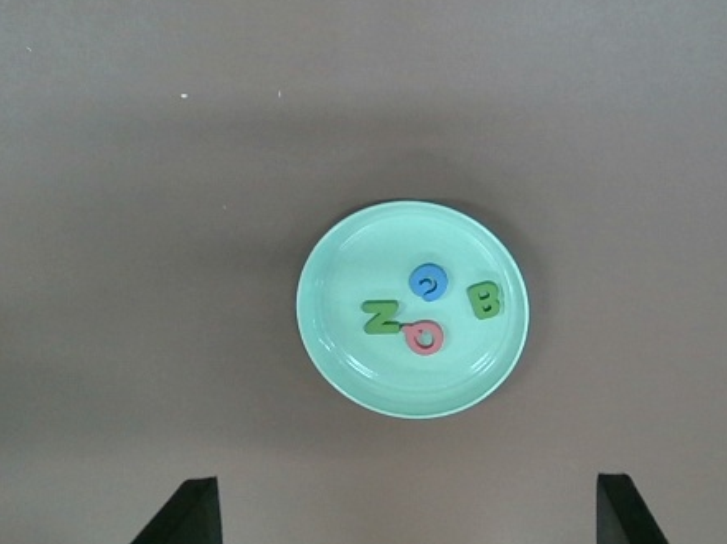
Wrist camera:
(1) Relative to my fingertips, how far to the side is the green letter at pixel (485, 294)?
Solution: Right 4.5 centimeters.
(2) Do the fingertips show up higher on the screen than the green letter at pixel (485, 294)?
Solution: No.
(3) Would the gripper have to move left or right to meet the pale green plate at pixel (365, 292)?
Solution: Left.
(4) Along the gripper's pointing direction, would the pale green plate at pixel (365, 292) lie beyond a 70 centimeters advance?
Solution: No.
